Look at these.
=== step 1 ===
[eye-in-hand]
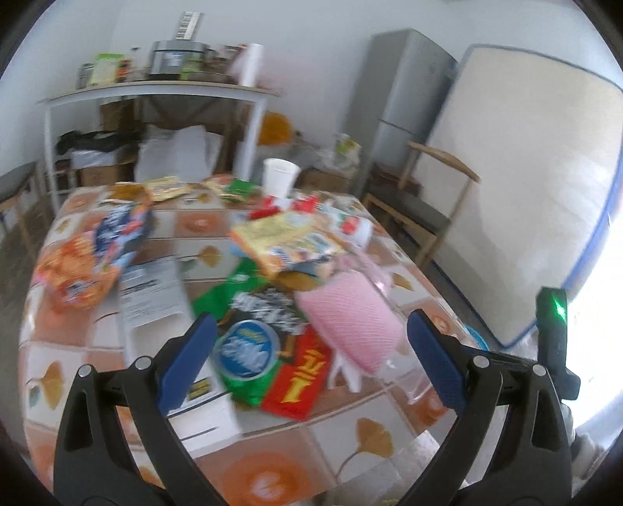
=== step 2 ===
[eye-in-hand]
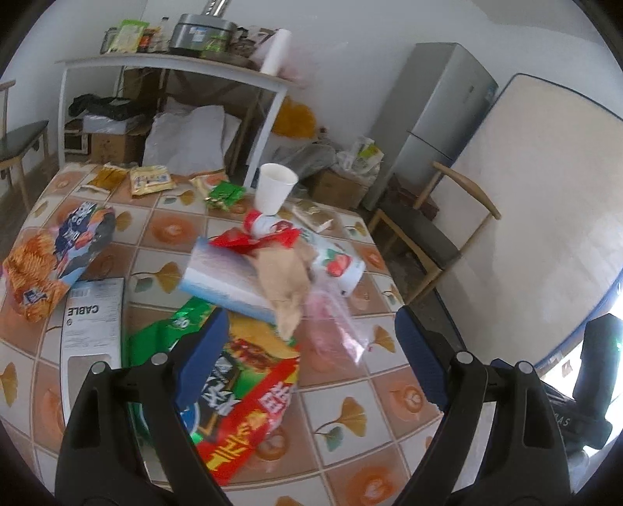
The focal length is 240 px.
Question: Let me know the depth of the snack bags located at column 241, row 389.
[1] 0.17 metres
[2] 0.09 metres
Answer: 1

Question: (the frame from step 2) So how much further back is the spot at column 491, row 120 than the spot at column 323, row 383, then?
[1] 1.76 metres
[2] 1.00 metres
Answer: 2

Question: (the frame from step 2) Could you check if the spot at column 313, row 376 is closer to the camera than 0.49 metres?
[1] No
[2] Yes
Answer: 2

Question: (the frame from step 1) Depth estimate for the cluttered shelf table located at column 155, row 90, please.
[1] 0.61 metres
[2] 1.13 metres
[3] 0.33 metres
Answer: 1

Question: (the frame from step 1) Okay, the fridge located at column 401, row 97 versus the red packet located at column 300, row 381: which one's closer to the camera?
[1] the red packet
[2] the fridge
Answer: 1

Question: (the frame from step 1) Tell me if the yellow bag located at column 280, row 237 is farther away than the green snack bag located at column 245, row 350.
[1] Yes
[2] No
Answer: 1

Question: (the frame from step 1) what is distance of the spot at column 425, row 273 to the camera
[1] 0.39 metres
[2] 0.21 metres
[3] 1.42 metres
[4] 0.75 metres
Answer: 3

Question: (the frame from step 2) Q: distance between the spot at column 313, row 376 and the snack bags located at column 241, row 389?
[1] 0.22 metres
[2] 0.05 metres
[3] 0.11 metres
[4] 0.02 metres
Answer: 3

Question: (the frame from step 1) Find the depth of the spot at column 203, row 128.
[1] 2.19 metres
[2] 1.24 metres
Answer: 2

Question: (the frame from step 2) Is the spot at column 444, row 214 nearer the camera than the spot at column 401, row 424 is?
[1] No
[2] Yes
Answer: 1

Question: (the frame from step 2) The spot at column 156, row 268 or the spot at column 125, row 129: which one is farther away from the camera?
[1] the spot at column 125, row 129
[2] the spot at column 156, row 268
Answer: 1

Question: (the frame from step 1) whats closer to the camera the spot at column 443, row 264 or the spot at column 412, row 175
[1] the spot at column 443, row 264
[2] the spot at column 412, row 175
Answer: 1

